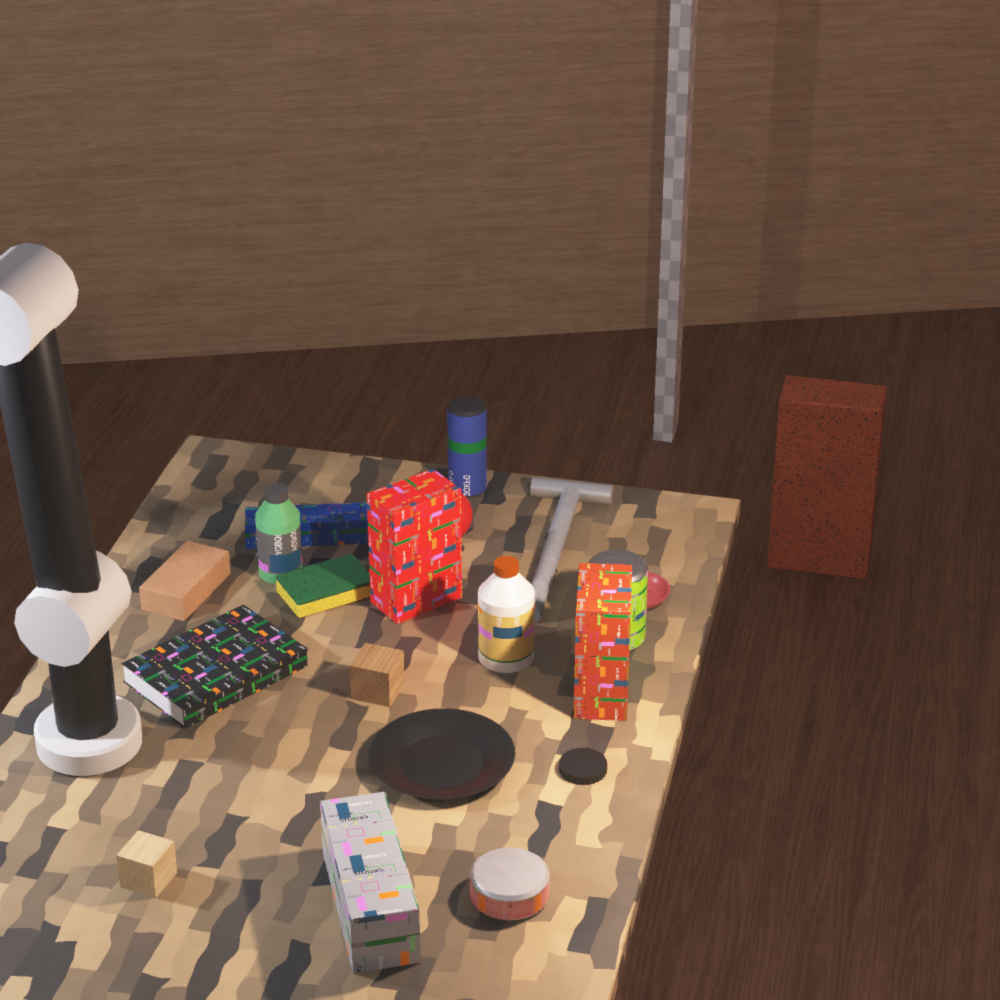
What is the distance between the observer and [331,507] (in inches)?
122.39

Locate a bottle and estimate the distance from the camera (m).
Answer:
(506, 618), 2.815 m

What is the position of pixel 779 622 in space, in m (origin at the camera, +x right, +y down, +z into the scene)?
(0.539, 0.236, 4.519)

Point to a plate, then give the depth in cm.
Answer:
(442, 753), 271.7 cm

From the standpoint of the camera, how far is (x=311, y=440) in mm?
5105

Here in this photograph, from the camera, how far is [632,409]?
5219 millimetres

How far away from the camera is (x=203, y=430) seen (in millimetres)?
5142

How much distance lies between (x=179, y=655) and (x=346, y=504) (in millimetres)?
377

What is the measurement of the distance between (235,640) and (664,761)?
553mm

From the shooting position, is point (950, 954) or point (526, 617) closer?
point (526, 617)

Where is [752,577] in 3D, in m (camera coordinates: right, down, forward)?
(0.501, 0.154, 4.651)

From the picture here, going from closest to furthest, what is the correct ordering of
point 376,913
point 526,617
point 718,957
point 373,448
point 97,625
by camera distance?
point 376,913
point 97,625
point 526,617
point 718,957
point 373,448

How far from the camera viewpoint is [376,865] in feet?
8.022

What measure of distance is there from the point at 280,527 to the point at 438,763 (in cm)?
43.7

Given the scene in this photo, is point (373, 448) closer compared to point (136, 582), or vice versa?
point (136, 582)

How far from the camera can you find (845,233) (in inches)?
215.80

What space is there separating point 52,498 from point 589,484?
2.927ft

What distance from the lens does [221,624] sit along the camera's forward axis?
9.502ft

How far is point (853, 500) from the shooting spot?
4.552 metres
